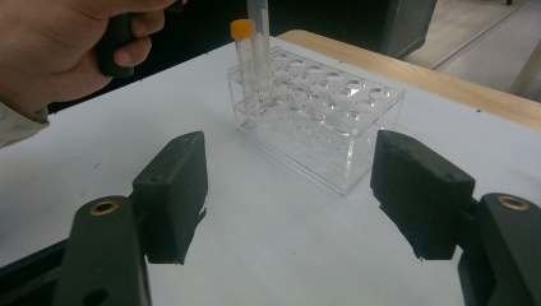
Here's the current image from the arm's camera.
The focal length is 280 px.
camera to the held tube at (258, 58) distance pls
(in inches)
9.7 in

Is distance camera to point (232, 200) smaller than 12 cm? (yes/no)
no

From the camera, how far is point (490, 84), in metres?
1.604 m

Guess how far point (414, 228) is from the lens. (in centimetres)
8.0 cm

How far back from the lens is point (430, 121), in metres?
0.319 m

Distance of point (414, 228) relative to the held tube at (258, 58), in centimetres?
20.5 cm

